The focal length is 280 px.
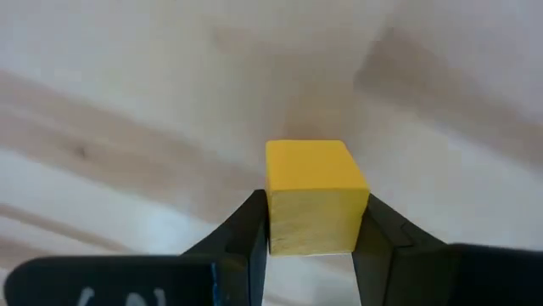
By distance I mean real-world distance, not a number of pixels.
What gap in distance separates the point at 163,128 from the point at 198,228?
5.9cm

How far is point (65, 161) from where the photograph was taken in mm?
130

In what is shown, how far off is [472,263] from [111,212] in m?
0.16

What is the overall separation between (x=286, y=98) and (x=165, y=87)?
0.05m

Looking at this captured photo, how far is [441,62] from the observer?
0.10 metres

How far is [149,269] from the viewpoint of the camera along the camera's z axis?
35 mm

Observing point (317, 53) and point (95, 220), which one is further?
point (95, 220)

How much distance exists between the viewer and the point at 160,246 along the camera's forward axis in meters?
0.16

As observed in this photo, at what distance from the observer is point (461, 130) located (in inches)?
4.49

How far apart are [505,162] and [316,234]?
96mm

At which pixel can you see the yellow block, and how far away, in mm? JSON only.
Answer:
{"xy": [314, 197], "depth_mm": 85}

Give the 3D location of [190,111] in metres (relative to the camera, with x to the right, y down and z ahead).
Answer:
(-0.035, -0.018, 0.115)

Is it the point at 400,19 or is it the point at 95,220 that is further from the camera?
the point at 95,220

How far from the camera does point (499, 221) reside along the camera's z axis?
0.450ft

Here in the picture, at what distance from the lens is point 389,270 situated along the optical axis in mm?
64

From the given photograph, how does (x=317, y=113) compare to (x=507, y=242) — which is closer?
(x=317, y=113)

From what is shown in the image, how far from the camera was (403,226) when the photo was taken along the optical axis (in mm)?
73

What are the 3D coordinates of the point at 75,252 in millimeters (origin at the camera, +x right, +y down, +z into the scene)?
(-118, 58, 161)
